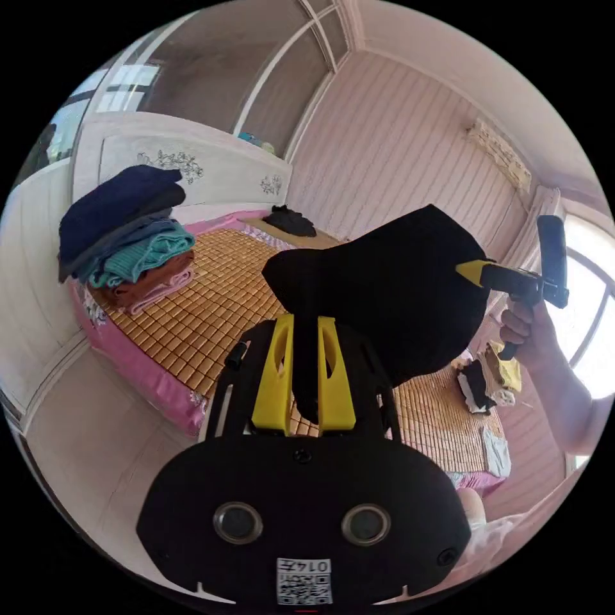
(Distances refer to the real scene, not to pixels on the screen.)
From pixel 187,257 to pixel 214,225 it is 2.4 feet.
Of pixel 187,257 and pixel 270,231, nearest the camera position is pixel 187,257.
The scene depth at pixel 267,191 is 5.3 feet.
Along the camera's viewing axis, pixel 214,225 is 3.4 feet out.
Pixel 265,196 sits 5.3 feet from the camera.
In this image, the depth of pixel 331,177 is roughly 6.0 feet.
